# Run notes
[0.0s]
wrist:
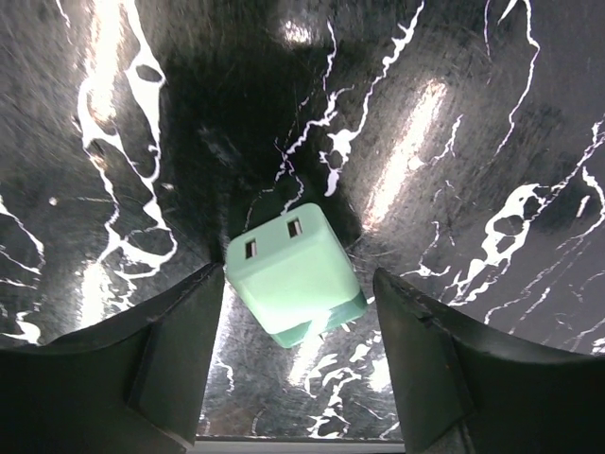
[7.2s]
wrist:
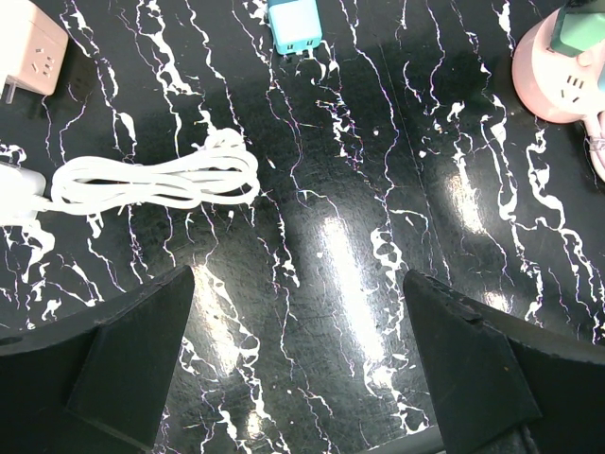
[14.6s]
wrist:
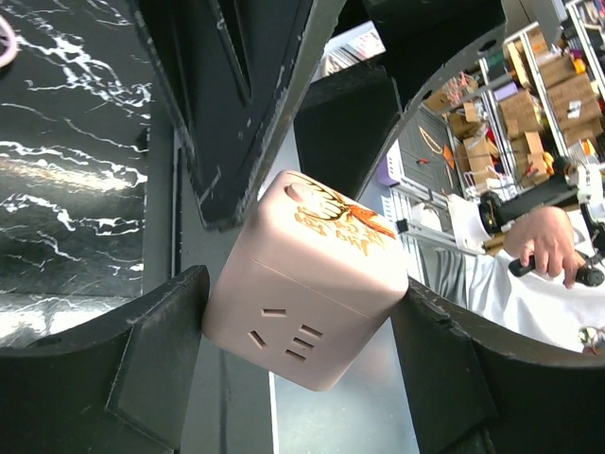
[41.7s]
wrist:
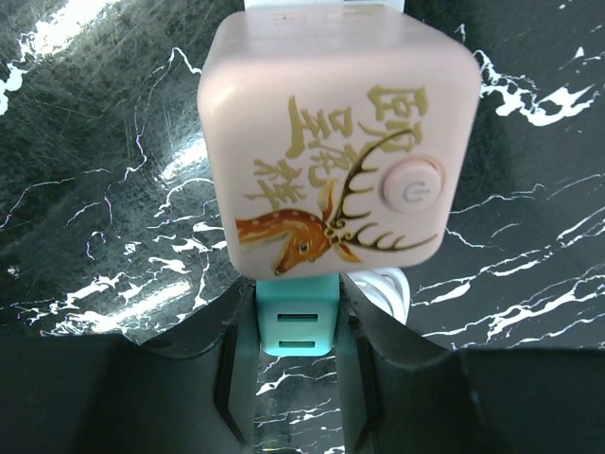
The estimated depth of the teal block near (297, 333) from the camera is 12 cm.
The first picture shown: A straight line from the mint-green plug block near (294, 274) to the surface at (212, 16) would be 8 cm long.
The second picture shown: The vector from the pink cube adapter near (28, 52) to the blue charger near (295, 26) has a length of 21 cm.
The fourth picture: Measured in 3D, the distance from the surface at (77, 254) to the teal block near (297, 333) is 15 cm.
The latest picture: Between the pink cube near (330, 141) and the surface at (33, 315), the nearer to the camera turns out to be the pink cube near (330, 141).
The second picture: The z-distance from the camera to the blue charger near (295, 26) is 31 cm.
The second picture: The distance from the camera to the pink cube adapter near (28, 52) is 28 cm.
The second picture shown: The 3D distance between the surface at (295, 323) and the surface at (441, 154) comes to 21 cm.
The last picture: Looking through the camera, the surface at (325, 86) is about 7 cm away.
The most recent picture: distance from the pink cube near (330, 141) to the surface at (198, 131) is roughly 11 cm
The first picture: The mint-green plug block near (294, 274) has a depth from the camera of 13 cm.
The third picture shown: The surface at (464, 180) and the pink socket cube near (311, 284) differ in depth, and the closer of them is the pink socket cube near (311, 284).
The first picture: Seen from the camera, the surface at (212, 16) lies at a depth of 10 cm.
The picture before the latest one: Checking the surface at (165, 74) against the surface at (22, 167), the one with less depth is the surface at (165, 74).
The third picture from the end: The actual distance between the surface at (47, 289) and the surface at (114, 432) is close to 30 cm.
